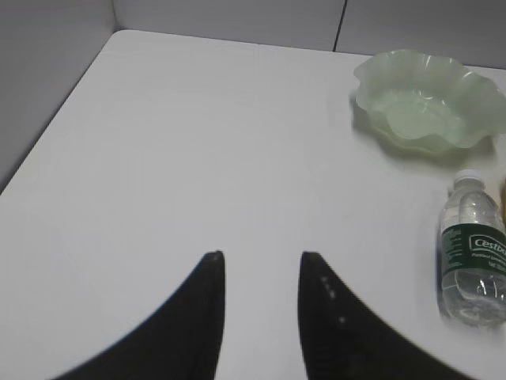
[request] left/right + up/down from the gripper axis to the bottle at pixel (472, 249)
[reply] 20.0 cm right, then 11.9 cm down
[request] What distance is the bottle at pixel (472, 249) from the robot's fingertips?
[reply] 31.9 cm
